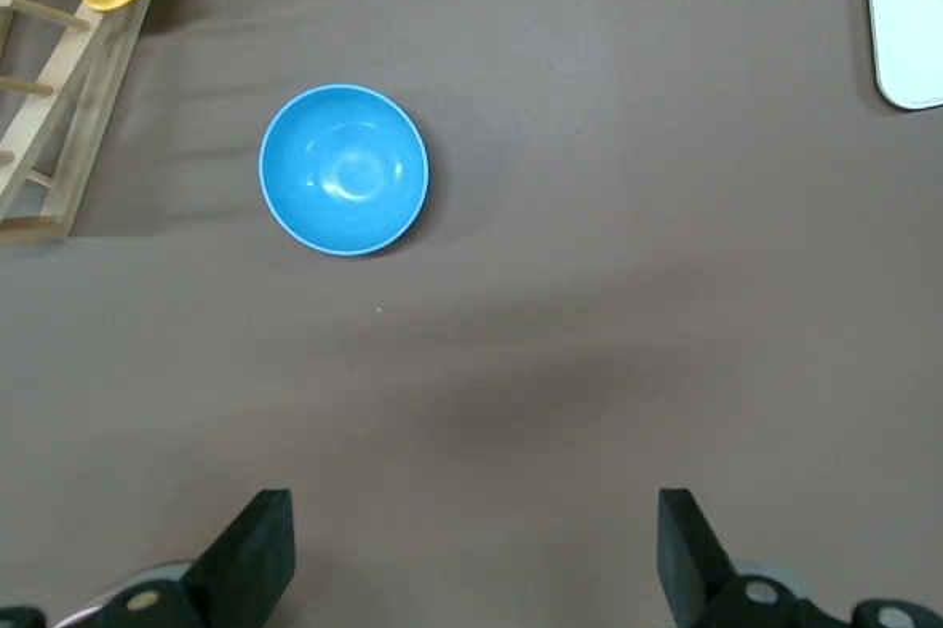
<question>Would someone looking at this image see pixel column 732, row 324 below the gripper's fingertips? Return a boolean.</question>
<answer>False</answer>
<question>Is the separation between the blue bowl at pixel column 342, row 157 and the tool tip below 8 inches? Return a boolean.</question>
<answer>False</answer>
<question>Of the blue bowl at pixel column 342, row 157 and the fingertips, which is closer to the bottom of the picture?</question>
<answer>The fingertips</answer>
